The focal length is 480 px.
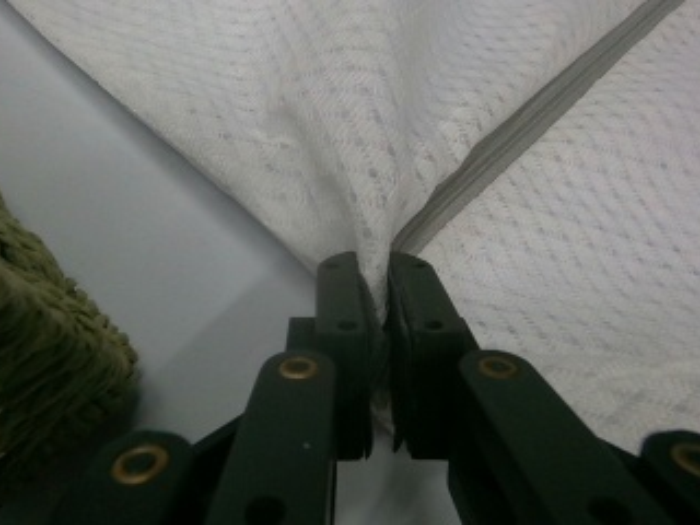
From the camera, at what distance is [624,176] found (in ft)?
0.470

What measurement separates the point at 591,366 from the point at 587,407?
0.010m

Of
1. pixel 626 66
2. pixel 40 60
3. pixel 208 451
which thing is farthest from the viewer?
pixel 626 66

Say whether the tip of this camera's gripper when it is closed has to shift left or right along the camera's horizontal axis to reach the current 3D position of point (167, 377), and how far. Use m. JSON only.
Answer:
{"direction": "left", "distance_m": 0.044}

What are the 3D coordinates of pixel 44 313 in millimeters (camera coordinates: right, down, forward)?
(-40, 7, 60)

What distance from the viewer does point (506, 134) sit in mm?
141

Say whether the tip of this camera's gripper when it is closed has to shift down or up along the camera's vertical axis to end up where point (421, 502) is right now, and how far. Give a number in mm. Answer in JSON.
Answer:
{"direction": "down", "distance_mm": 44}

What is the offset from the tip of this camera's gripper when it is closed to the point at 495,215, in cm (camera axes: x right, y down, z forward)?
(3.4, -2.0, 1.3)

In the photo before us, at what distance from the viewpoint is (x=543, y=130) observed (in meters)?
0.148

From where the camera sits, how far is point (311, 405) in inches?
2.41

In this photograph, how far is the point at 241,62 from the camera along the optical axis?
12.9cm

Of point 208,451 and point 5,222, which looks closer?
point 208,451

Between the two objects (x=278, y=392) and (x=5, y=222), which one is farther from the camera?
(x=5, y=222)

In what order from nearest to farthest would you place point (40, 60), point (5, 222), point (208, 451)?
1. point (208, 451)
2. point (5, 222)
3. point (40, 60)

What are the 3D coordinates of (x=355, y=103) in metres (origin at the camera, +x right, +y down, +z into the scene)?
(0.001, -0.037, 0.112)

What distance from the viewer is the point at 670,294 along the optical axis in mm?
123

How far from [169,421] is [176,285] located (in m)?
0.031

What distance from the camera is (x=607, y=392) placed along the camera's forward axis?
0.103 m

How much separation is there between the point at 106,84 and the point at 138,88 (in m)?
0.011

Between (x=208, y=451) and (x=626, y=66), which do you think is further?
(x=626, y=66)

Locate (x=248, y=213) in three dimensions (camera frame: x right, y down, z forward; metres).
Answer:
(-0.024, -0.011, 0.109)

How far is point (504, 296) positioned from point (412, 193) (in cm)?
3.2

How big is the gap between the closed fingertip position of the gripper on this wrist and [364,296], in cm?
2.3

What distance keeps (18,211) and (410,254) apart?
0.316ft

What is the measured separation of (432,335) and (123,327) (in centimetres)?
7.2

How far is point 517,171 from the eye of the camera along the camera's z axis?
0.137 m

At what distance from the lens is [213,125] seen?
11.5 centimetres
